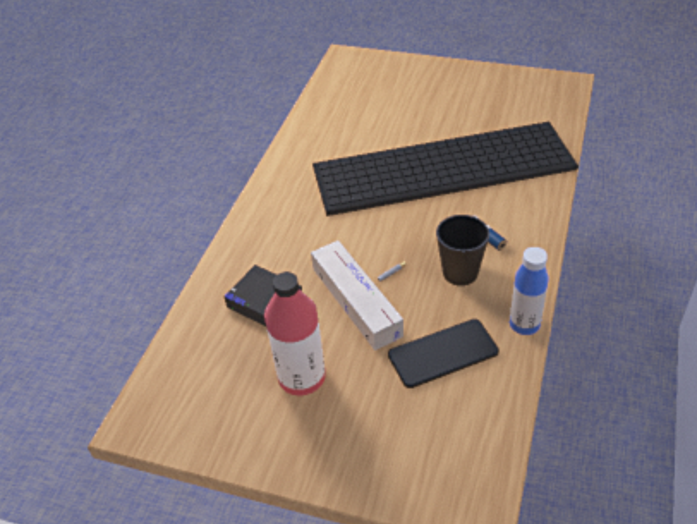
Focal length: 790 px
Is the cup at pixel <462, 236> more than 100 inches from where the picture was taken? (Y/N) N
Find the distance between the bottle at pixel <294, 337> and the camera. I'd say 37.9 inches.
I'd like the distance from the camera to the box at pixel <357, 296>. It's about 43.9 inches away.
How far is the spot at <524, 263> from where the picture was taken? Somewhere near 40.0 inches.
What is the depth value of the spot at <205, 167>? Estimated at 99.3 inches.
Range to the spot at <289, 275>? About 37.1 inches from the camera.
